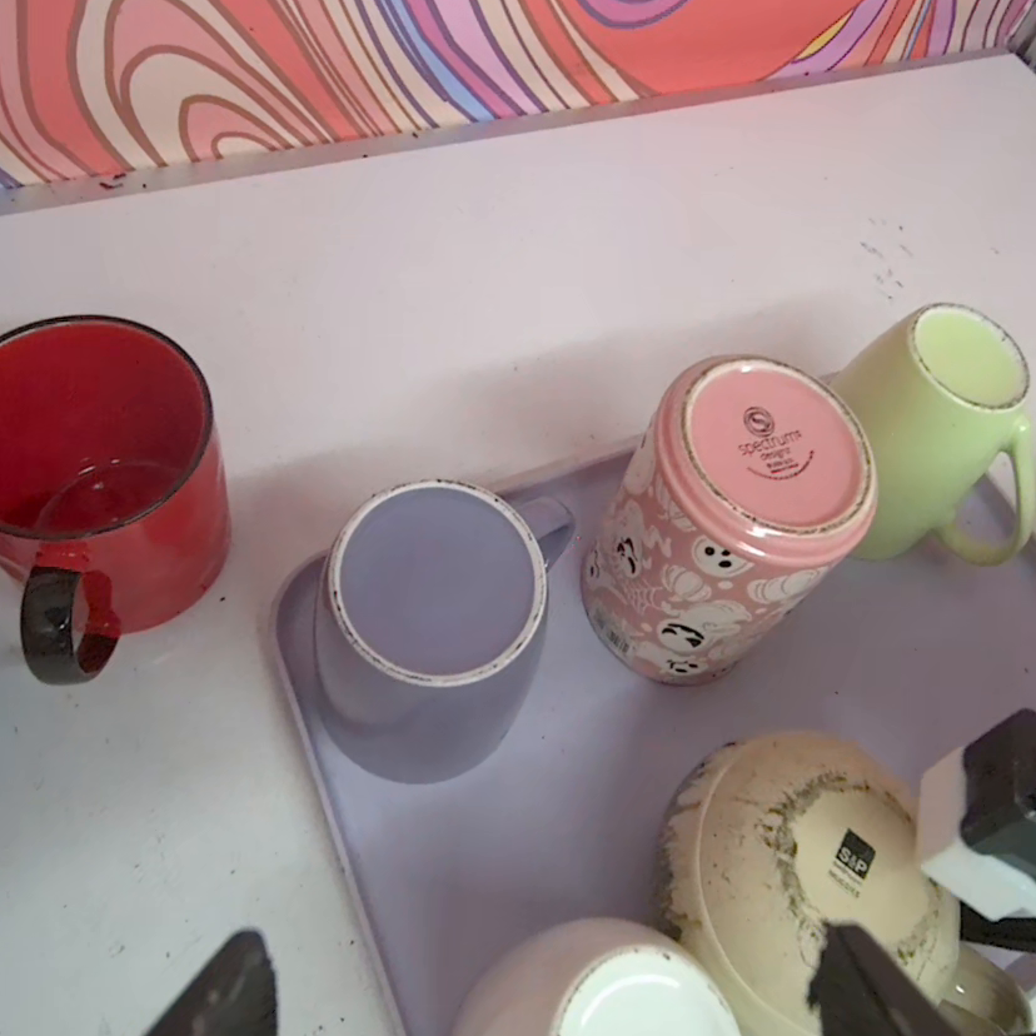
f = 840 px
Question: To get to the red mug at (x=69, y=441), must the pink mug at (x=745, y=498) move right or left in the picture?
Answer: Left

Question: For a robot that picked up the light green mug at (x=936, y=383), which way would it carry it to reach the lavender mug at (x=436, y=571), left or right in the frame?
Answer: Left

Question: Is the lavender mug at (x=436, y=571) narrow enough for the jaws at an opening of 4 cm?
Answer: No

